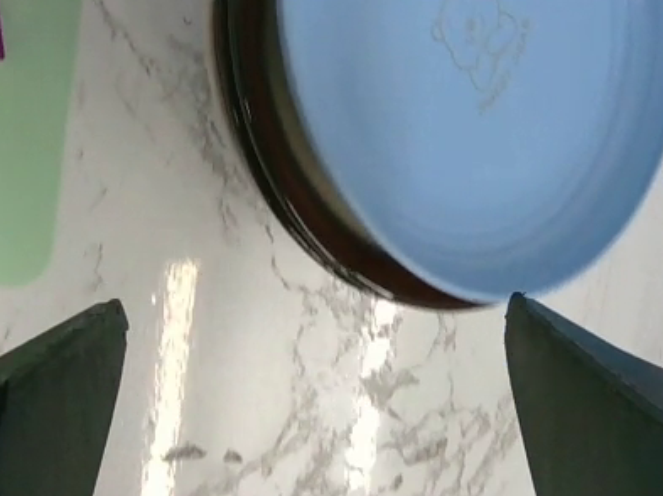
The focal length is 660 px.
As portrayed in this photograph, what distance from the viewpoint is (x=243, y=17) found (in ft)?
0.63

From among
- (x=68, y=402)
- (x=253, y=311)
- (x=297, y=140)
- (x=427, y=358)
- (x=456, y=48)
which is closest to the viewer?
(x=68, y=402)

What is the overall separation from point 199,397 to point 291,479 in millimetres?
63

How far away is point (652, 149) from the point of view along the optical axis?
0.937ft

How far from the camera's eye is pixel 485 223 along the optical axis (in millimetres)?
263

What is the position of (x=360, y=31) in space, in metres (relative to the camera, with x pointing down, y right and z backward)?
(-0.073, 0.010, -0.221)

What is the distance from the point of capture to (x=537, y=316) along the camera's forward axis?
130 millimetres

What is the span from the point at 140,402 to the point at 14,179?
9.6 cm

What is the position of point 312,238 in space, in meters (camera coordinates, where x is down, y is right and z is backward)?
(-0.003, -0.006, -0.217)

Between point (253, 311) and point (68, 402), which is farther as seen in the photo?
point (253, 311)

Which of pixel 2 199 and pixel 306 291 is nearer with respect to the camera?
pixel 2 199

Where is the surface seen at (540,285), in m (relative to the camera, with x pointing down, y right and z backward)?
(0.014, 0.080, -0.254)

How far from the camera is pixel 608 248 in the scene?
0.896 ft

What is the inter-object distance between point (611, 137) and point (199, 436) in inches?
8.55

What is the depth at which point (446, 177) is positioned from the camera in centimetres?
25.2

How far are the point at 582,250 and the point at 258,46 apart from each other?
0.16 meters

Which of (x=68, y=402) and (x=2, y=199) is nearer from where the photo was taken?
(x=68, y=402)

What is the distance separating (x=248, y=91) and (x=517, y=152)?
12.1cm

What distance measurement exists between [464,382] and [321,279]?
0.344ft

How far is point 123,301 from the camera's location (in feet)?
0.80

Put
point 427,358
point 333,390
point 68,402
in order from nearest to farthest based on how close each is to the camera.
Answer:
point 68,402, point 333,390, point 427,358

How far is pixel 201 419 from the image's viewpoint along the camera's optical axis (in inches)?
10.60

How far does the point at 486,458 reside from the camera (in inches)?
14.06
